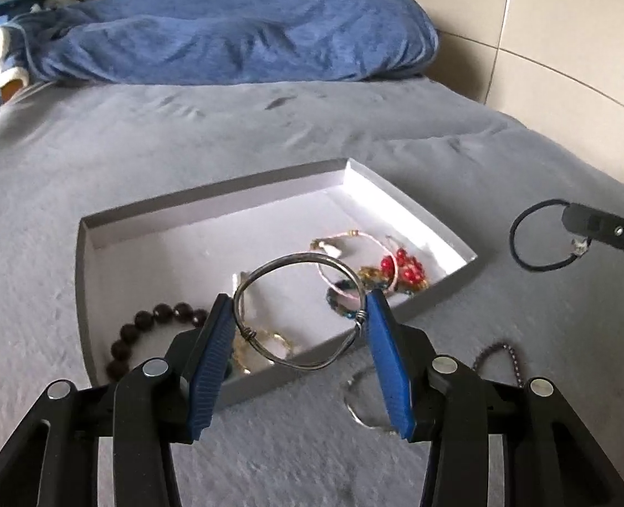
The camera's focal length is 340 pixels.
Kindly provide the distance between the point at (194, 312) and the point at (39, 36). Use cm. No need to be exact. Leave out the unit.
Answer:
99
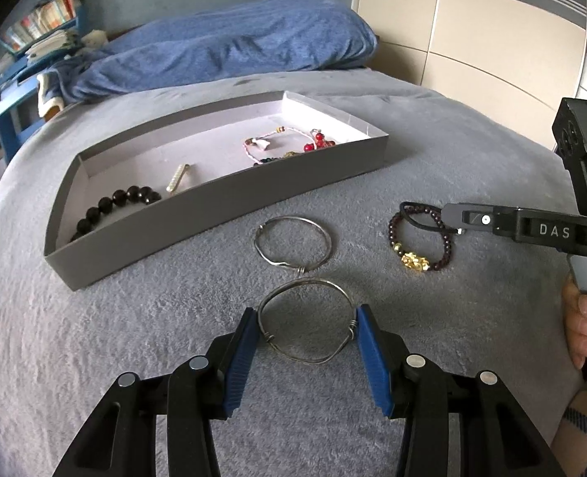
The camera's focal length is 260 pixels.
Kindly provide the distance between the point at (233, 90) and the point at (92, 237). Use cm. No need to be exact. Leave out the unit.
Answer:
50
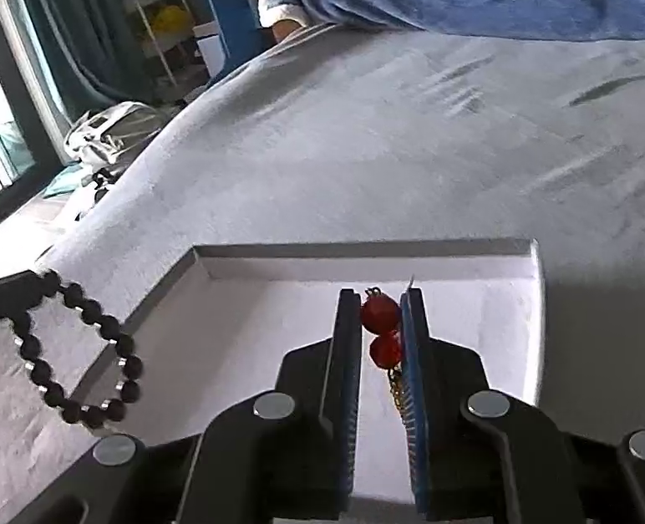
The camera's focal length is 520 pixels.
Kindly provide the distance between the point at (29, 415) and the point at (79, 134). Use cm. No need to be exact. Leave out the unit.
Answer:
161
